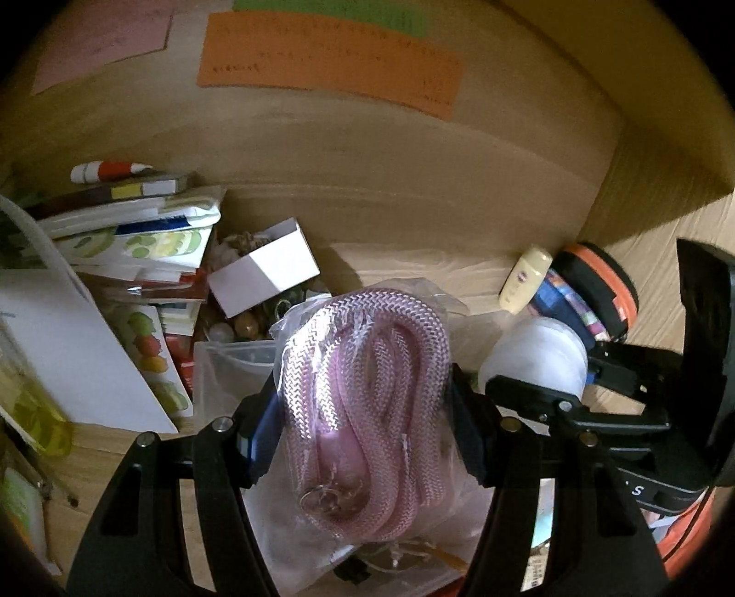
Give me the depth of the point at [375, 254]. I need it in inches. 11 inches.
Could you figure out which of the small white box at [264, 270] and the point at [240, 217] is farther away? The point at [240, 217].
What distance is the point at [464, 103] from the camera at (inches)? 8 inches.
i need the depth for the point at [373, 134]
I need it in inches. 8 inches.
